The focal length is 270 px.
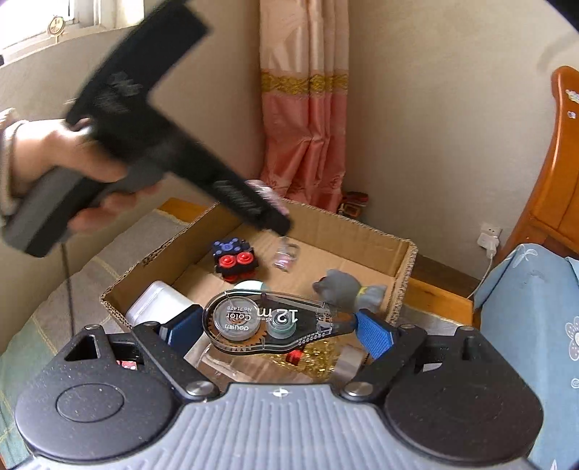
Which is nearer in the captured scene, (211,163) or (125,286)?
(211,163)

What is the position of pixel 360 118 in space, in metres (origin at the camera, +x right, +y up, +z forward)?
(0.293, 0.468, 0.865)

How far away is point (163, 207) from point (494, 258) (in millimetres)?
1094

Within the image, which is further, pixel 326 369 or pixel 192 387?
pixel 326 369

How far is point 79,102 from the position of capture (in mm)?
92

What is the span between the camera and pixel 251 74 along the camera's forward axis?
0.634m

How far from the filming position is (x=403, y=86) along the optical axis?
71.3 cm

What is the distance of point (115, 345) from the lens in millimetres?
75

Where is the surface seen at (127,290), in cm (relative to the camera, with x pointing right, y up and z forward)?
(-16.2, -4.5, 25.2)

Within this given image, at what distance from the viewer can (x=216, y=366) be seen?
0.223 m

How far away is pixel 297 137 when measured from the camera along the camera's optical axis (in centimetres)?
70.8

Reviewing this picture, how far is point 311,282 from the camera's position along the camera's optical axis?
1.080 feet

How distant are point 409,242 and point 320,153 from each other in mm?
527

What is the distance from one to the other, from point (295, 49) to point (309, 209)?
0.458 m

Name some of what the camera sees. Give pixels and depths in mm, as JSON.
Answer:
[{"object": "correction tape dispenser", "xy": [267, 322], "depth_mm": 131}]

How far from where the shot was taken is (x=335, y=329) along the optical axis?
0.130 meters

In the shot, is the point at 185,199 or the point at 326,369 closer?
the point at 326,369

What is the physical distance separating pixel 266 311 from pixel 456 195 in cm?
99.1
